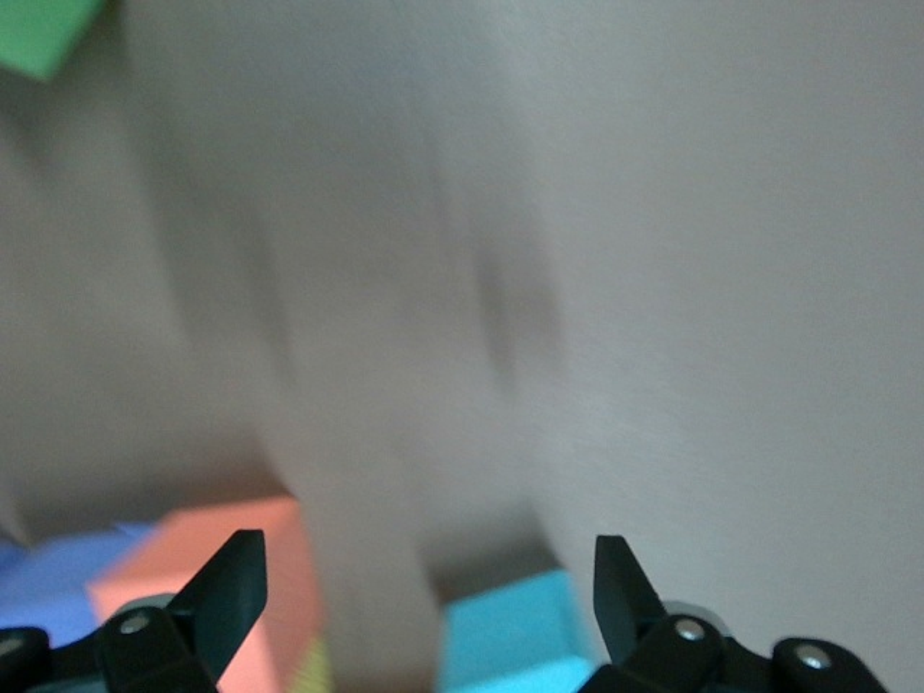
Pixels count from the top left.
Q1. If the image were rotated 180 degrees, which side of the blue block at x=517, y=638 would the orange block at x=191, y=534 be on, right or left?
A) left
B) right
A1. B

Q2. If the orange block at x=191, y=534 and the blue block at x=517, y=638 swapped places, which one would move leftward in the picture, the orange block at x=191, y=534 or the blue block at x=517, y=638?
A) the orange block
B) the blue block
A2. B

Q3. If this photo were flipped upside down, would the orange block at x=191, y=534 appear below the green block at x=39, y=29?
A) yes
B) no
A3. B

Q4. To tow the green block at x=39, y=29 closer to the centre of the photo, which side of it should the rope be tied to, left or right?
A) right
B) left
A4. A

